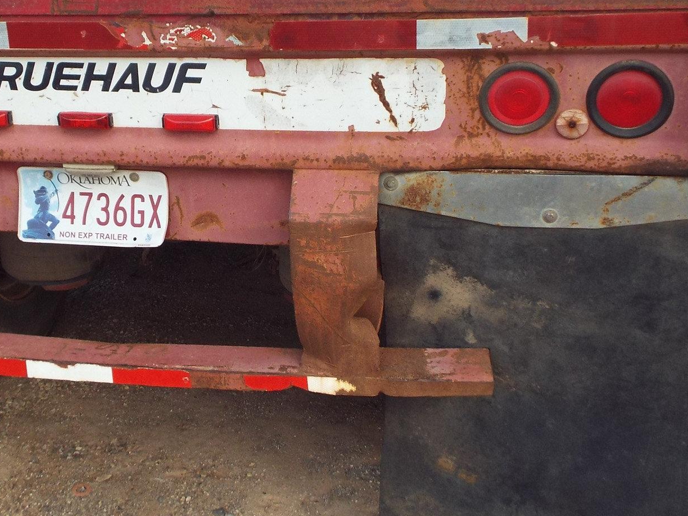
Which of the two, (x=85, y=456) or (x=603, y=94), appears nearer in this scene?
(x=603, y=94)

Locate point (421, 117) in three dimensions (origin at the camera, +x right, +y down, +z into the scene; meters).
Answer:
(0.15, -0.27, 1.86)

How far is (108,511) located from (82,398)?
0.60 m

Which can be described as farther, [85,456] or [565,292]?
[85,456]

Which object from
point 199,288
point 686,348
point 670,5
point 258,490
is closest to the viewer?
point 670,5

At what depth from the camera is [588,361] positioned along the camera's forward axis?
2054 millimetres

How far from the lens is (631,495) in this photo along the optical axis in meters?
2.16

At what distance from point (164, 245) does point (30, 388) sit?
0.87 metres

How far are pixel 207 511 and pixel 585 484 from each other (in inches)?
37.8

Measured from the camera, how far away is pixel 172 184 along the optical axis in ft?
6.63

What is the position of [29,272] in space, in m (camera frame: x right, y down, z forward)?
(-0.89, 0.05, 2.65)

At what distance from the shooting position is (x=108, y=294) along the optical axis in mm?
3691

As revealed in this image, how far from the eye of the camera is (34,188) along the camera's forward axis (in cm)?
204

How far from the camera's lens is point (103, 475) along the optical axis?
2681mm

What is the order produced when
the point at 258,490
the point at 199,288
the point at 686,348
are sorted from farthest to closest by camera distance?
the point at 199,288 → the point at 258,490 → the point at 686,348

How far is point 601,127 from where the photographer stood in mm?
1815

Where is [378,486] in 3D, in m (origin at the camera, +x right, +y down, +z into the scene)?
(0.08, 0.61, 2.70)

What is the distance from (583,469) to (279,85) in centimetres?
103

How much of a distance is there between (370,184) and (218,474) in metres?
1.17

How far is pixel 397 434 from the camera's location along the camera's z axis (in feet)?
7.41

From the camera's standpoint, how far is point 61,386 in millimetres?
3109

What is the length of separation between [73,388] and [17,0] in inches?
63.5

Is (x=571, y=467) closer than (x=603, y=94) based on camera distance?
No
